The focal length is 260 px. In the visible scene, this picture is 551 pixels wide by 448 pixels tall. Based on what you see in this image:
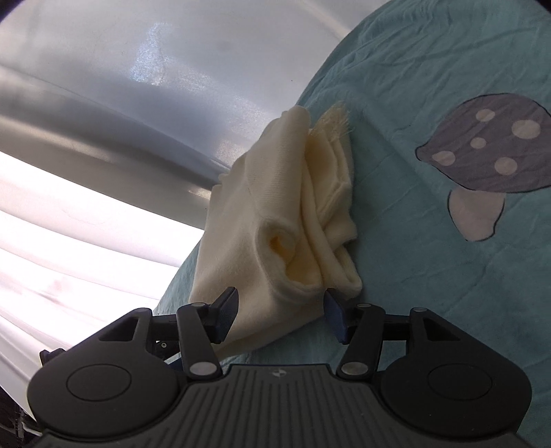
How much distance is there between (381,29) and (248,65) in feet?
0.735

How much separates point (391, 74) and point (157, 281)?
2.453 ft

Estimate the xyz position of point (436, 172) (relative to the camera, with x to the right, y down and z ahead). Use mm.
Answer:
(97, -37, 133)

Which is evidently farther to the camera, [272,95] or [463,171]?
[272,95]

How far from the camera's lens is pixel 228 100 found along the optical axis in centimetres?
39.6

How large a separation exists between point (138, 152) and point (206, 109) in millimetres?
156

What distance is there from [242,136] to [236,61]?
146mm

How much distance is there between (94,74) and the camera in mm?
286

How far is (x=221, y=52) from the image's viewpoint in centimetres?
32.8

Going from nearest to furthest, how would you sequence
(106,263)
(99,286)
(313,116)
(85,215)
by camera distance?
(313,116) < (85,215) < (106,263) < (99,286)

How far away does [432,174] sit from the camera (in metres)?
0.135

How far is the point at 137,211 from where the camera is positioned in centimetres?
49.9

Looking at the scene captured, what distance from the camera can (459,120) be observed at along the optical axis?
12.6 cm

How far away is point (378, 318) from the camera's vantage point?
3.25 inches

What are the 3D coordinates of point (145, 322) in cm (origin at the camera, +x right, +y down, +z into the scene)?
(-4.5, 3.0, 7.3)

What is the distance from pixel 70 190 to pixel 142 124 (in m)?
0.223

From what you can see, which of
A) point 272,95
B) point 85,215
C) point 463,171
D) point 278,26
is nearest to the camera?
point 463,171

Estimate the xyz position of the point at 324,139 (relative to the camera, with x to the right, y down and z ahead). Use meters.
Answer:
(0.039, -0.079, 0.203)

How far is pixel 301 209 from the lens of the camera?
179mm

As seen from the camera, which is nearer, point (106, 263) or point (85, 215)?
point (85, 215)

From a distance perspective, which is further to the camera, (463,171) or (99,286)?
(99,286)

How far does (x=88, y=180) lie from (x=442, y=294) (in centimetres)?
55.5

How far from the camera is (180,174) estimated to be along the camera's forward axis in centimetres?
47.4
